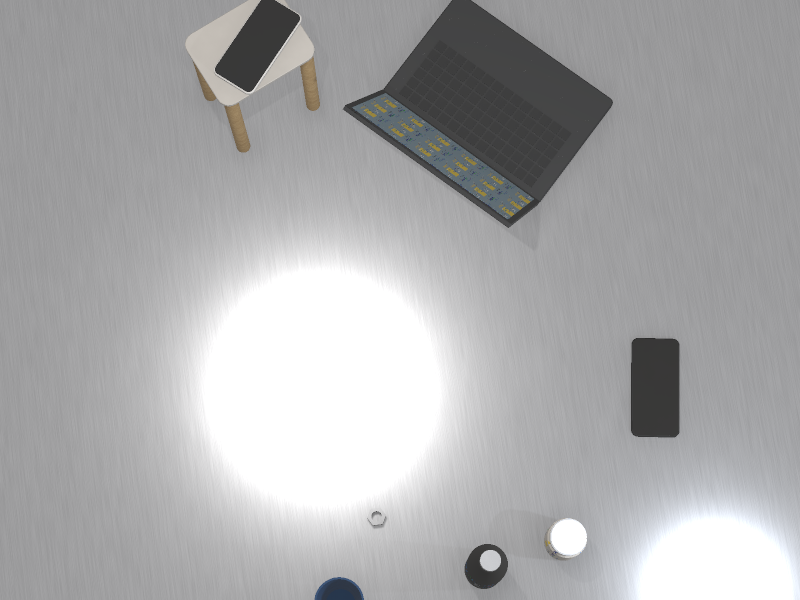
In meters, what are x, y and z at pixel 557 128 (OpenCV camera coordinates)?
(0.253, -0.276, 3.201)

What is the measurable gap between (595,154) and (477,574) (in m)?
0.726

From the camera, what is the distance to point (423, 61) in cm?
322.2

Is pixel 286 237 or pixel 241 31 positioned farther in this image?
pixel 286 237

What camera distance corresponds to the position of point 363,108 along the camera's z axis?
10.077ft

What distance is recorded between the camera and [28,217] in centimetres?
318.6

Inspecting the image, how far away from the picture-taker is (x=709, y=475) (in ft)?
10.199

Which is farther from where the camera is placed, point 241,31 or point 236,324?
point 236,324

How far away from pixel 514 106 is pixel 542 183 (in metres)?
0.135

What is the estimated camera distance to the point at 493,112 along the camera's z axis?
3.206 meters

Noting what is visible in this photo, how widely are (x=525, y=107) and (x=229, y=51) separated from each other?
52.7cm

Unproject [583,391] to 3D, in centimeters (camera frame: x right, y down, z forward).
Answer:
(28.9, 14.4, 313.4)

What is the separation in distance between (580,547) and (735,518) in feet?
0.897

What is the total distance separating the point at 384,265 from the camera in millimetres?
3172

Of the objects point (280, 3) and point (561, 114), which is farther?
point (561, 114)

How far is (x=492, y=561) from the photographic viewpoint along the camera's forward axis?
2854mm

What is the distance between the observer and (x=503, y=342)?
3148 millimetres
